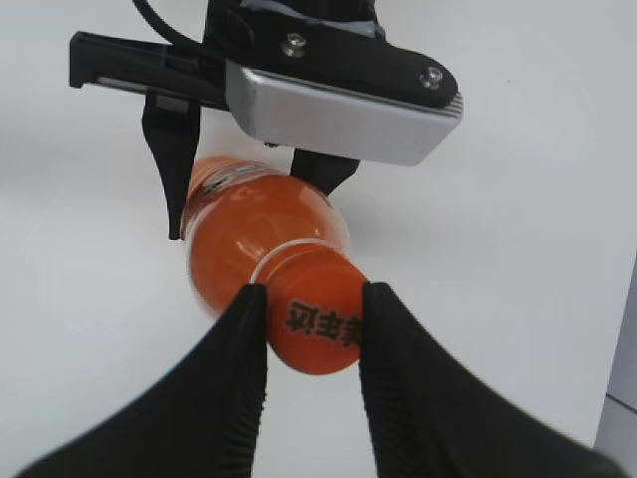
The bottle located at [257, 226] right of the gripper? No
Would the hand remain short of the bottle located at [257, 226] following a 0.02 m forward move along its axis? Yes
